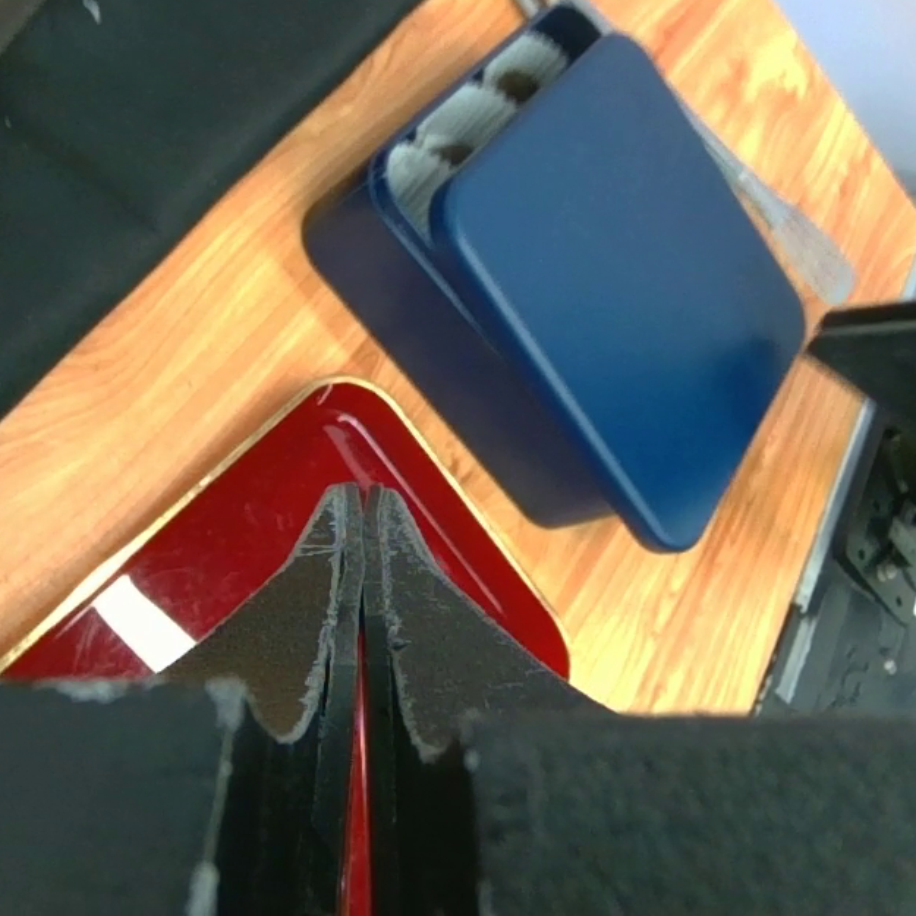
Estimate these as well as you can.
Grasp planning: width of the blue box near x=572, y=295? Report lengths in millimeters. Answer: around 202 millimeters
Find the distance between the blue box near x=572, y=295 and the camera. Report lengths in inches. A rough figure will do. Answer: around 15 inches
